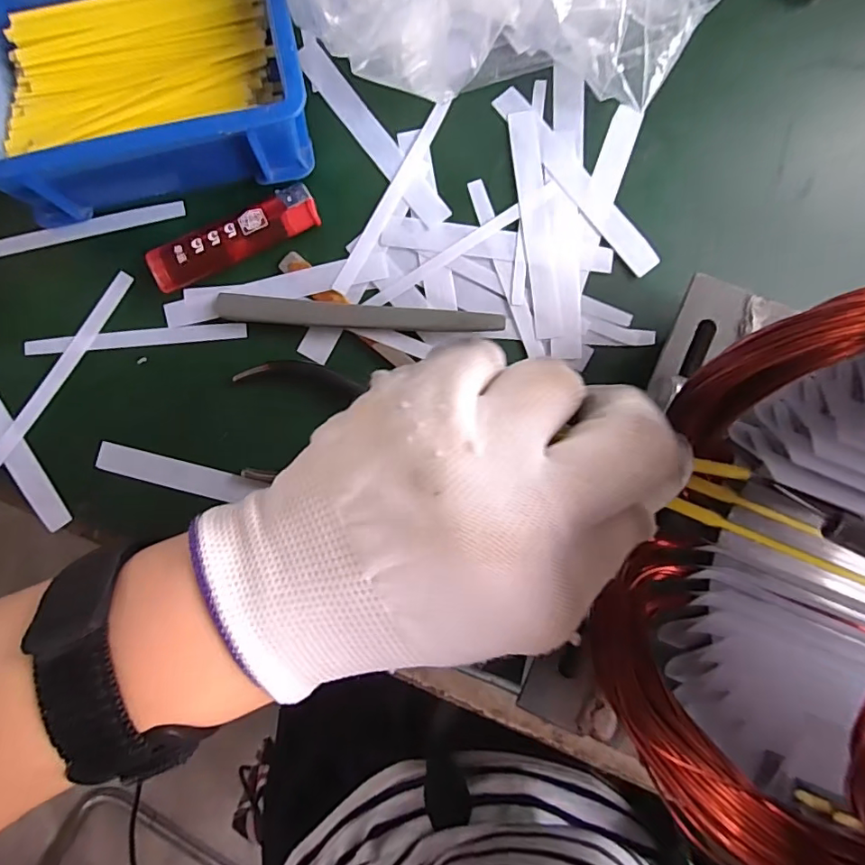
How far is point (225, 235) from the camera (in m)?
0.235
